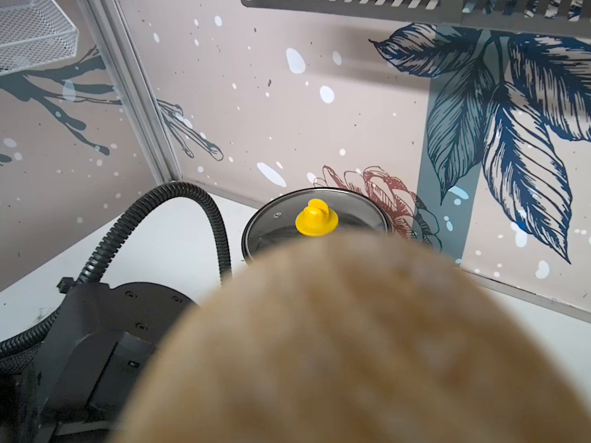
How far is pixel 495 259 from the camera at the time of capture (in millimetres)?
475

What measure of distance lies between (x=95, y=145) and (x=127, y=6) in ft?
0.75

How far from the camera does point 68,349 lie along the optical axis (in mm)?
193

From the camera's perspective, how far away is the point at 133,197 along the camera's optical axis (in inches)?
31.58

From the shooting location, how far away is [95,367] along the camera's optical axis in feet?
0.65

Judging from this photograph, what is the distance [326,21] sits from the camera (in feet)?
1.52

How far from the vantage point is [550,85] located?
34.3 cm

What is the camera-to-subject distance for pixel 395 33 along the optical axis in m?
0.42

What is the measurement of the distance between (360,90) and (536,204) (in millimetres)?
279

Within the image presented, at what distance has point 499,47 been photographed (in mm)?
358

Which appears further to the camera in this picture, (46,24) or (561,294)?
(46,24)

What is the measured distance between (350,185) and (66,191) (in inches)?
19.85

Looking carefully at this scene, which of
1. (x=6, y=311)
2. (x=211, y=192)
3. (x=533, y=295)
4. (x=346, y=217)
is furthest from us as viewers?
(x=211, y=192)

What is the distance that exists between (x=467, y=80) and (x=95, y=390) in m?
0.44

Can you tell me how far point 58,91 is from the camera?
2.158ft

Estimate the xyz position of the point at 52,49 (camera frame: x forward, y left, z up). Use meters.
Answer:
(0.565, 0.324, 0.217)

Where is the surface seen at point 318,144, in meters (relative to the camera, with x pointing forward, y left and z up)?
(0.572, -0.043, 0.115)

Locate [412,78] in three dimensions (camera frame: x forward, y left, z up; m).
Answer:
(0.433, -0.152, 0.170)

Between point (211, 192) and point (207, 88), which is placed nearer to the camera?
point (207, 88)

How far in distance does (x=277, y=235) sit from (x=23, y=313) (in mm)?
400

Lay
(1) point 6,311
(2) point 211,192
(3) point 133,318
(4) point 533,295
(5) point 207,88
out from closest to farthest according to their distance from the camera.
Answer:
1. (3) point 133,318
2. (4) point 533,295
3. (1) point 6,311
4. (5) point 207,88
5. (2) point 211,192

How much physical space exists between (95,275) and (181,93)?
0.54m

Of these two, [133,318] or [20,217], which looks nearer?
[133,318]
